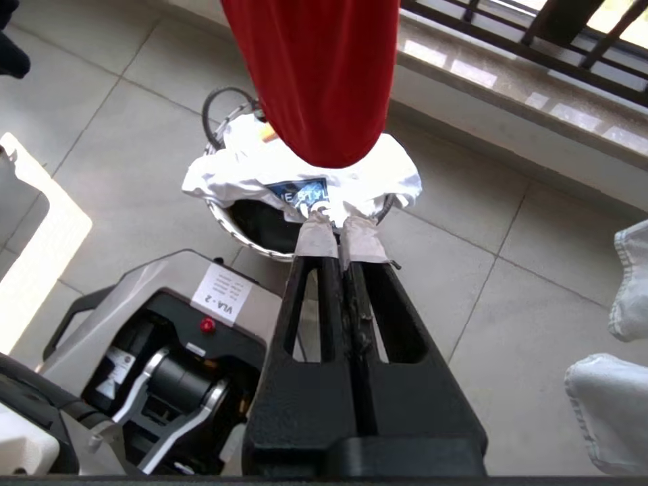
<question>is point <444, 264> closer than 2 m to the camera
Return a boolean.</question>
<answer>true</answer>
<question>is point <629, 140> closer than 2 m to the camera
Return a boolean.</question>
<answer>true</answer>
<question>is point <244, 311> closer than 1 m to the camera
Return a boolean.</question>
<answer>true</answer>
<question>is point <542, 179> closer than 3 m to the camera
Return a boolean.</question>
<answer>true</answer>
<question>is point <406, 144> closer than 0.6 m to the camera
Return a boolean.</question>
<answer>false</answer>
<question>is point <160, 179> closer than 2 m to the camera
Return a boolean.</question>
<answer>true</answer>
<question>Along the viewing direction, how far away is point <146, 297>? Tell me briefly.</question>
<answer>Maybe 0.871 m.</answer>
